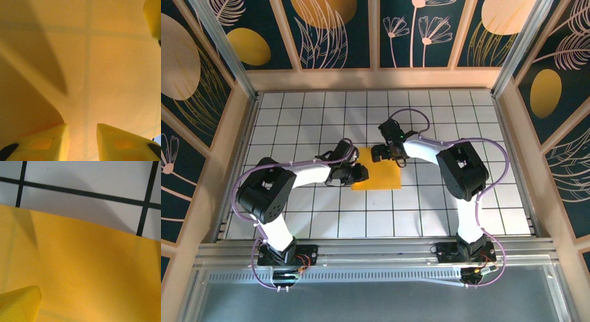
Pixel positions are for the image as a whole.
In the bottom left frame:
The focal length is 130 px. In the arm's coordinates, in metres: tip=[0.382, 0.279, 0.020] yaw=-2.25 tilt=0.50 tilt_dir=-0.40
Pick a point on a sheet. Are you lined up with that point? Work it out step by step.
Sheet: pixel (92, 278)
Where the gripper would land: (102, 288)
Offset right in the picture ≈ -0.008 m
Offset up in the picture ≈ 0.007 m
Picture right, in the arm's axes = (cos(yaw), sin(yaw)) = (cos(-2.25), sin(-2.25)) = (-0.628, -0.778)
Picture up, in the arm's axes = (-sin(yaw), cos(yaw)) = (0.778, -0.628)
Move = offset right × picture right + offset up × picture up = -0.008 × (-0.628, -0.778) + 0.007 × (0.778, -0.628) = (0.010, 0.002) m
Goal = tip + move = (0.382, 0.279) + (0.010, 0.002) = (0.392, 0.281) m
Length of the move = √(0.010² + 0.002²) = 0.010 m
Lined up (within 0.02 m)? 0.010 < 0.02, so yes
